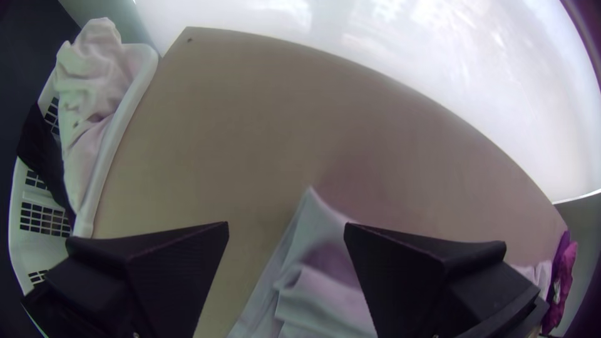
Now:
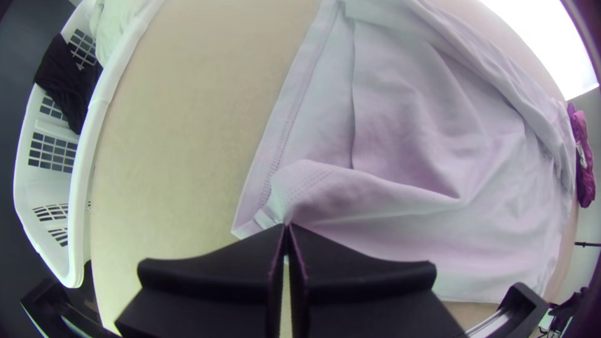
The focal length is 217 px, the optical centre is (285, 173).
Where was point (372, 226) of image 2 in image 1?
out of view
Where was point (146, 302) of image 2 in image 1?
on the gripper
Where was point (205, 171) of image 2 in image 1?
out of view
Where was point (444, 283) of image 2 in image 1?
out of view
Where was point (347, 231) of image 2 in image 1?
out of view
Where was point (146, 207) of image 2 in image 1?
out of view
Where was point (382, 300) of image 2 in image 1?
on the gripper
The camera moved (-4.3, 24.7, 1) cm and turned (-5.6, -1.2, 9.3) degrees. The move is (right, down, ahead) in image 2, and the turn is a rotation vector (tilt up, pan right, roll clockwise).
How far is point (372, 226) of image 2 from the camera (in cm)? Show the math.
In image 1: out of view, so can't triangulate
Depth ≈ 13.6 cm
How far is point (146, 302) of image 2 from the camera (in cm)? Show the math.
In image 1: it moves with the camera, so can't triangulate
Depth ≈ 3.4 cm
